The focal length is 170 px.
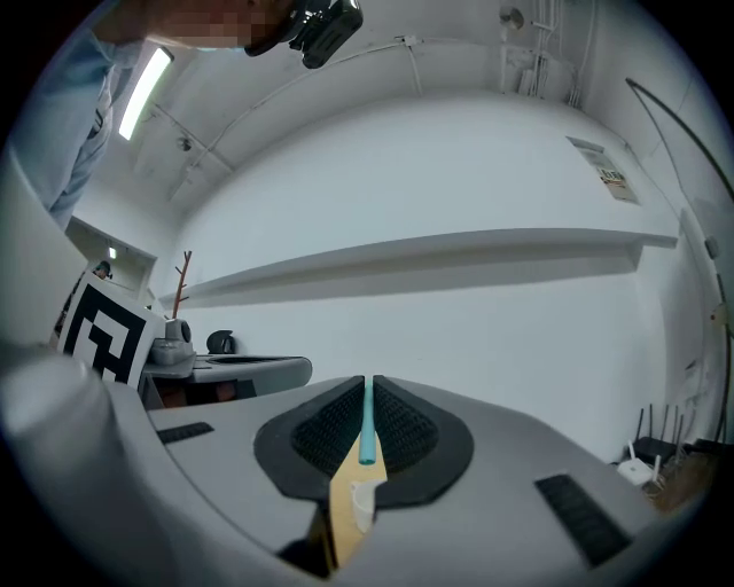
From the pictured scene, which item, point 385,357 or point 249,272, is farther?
point 249,272

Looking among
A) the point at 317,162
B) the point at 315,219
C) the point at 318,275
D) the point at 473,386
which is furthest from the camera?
the point at 317,162

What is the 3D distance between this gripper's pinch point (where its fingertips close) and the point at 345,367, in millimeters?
674

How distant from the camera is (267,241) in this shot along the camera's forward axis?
875 mm

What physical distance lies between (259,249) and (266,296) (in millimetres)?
287

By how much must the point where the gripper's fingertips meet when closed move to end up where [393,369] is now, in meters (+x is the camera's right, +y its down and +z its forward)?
(0.110, 0.262, 0.546)

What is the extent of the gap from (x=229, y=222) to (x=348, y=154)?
1079 mm

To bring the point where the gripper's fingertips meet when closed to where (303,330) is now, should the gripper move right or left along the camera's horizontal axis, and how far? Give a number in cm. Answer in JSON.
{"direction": "left", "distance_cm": 31.9}

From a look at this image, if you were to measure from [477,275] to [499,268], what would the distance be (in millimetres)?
107

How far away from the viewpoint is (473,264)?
26.57 inches

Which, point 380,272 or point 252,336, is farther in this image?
point 252,336

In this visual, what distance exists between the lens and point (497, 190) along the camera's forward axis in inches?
22.12

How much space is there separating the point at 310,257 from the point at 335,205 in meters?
0.284

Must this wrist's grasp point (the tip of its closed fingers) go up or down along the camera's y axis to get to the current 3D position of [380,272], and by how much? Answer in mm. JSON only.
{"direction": "up", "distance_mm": 139}

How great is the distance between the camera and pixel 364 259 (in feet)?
2.586

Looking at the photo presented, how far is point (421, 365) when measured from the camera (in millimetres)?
627

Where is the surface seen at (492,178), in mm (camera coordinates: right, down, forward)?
(547, -496, 585)

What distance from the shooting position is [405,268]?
0.761m

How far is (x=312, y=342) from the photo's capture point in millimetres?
796

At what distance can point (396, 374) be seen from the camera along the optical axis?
64.3 cm

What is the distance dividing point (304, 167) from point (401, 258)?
3.104 feet

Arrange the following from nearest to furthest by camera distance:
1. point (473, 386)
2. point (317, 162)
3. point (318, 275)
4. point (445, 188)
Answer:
point (473, 386), point (445, 188), point (318, 275), point (317, 162)

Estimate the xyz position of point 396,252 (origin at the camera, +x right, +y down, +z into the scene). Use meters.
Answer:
(0.120, -0.163, 0.724)

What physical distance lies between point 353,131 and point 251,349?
1638mm

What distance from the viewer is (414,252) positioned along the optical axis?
0.719 m

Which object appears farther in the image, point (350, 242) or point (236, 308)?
point (236, 308)

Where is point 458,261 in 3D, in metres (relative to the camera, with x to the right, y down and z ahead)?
(0.391, -0.126, 0.698)
